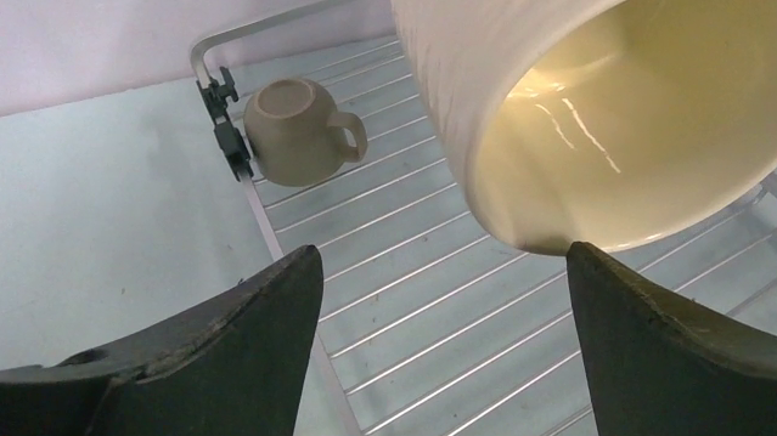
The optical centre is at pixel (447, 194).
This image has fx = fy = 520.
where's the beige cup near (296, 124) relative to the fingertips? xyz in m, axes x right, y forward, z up -0.095, 0.185, 0.062
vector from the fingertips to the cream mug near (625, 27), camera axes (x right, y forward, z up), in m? 0.057, 0.012, 0.070
